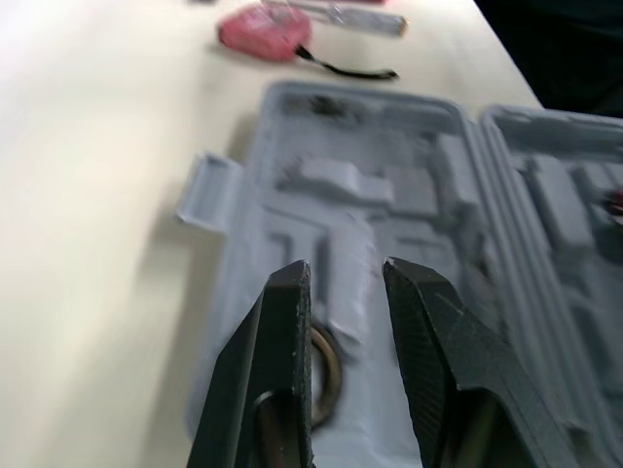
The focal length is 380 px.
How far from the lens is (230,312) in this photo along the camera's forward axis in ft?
0.465

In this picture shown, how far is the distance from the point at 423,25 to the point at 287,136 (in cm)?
21.8

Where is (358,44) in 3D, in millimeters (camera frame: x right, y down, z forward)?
(38, -157, 315)

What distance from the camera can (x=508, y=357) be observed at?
0.062 metres

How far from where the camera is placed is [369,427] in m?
0.126

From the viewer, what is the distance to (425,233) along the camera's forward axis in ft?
0.591

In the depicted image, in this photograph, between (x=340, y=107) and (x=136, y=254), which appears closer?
(x=136, y=254)

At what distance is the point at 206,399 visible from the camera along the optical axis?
6.0cm

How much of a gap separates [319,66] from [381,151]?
112mm

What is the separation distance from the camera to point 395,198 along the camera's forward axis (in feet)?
0.632

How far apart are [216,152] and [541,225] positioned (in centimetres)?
17.4

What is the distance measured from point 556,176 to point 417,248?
0.296 feet

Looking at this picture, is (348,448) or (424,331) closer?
(424,331)

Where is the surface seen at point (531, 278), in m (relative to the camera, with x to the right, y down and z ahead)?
(0.092, 0.018, 0.160)

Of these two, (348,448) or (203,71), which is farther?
(203,71)

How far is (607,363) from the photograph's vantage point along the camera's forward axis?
0.148 metres

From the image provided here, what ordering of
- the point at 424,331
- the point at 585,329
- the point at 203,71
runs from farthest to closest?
the point at 203,71
the point at 585,329
the point at 424,331

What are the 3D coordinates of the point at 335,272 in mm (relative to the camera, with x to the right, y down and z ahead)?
(9, 16, 157)

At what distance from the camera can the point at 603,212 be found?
193 mm

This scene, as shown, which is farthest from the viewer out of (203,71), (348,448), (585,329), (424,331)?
(203,71)

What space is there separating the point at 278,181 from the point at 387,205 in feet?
0.181

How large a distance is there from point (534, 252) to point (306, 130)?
5.24 inches

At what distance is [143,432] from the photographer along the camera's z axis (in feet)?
0.430
